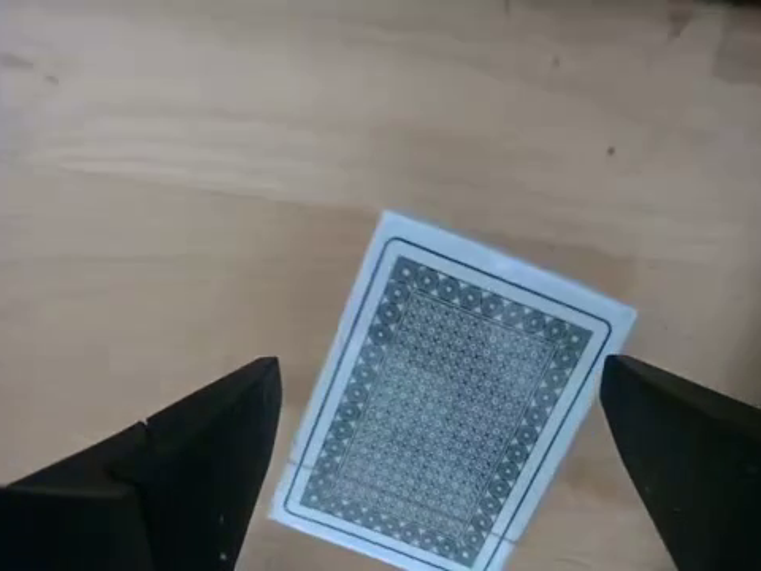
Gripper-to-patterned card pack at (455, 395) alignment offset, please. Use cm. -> right 0.6 / down 1.8
